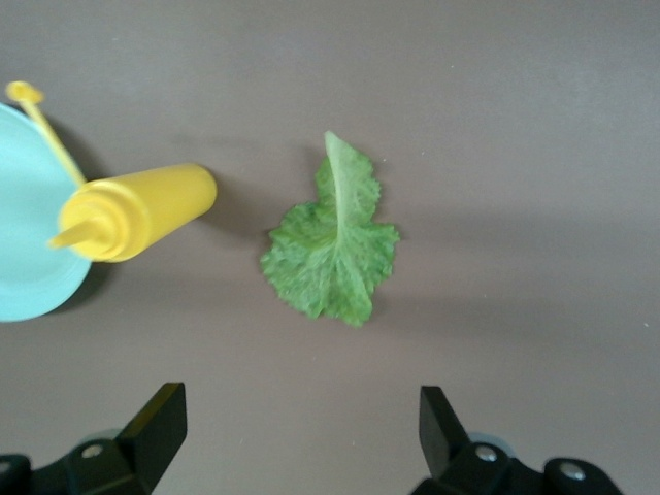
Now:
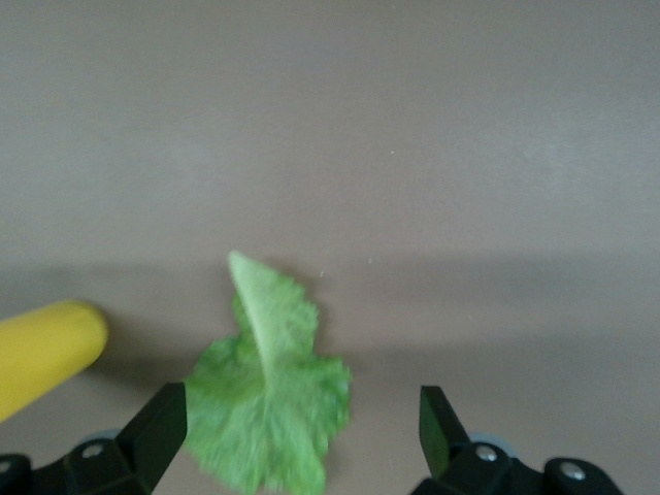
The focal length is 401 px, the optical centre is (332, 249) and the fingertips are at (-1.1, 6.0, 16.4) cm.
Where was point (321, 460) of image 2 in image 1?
[369, 297]
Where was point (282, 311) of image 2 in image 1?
[356, 182]
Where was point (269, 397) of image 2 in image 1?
[338, 247]
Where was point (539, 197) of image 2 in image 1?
[563, 115]
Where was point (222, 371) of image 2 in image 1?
[302, 227]
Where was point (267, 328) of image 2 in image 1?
[345, 193]
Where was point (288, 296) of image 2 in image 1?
[362, 171]
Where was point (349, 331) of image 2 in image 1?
[399, 207]
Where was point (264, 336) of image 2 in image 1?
[342, 199]
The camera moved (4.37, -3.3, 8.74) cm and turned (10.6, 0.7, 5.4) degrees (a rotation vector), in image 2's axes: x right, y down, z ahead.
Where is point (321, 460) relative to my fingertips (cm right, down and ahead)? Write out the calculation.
Same point in image 1: (369, 297)
Lens distortion: small
Without the rotation = (369, 297) rotated by (-10.6, -0.7, -5.4) degrees = (374, 371)
Parallax in y = 371 - 460 = -89 px
Pixels from centre = 371 - 249 = 122 px
Depth = (focal length × move down - pixels from centre × move ahead) / parallax = (401 × (-3.3) - 122 × 8.74) / (-89) = (-1323.3 - 1066.28) / (-89) = -2389.58 / (-89) = 26.8 cm
Right of the camera ≈ -0.8 cm
Down from the camera ≈ 14.2 cm
Offset = (right, down, depth) - fingertips = (-0.8, 14.2, 26.8) - (-1.1, 6.0, 16.4) = (0.3, 8.2, 10.4) cm
Between the fingers? no
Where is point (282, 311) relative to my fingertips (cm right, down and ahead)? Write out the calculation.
Same point in image 1: (356, 182)
Lens distortion: small
Without the rotation = (356, 182) rotated by (-10.6, -0.7, -5.4) degrees = (348, 255)
Parallax in x = 348 - 282 = 66 px
Pixels from centre = 348 - 332 = 16 px
Depth = (focal length × move right - pixels from centre × move ahead) / parallax = (401 × 4.37 - 16 × 8.74) / 66 = (1752.37 - 139.84) / 66 = 1612.53 / 66 = 24.4 cm
Right of the camera = (x - centre x) × depth / focal length = (282 - 332) × 24.4 / 401 = -3.0 cm
Down from the camera = (y - centre y) × depth / focal length = (311 - 249) × 24.4 / 401 = 3.8 cm
Offset = (right, down, depth) - fingertips = (-3.0, 3.8, 24.4) - (-1.1, 6.0, 16.4) = (-1.9, -2.2, 8.0) cm
Between the fingers? no
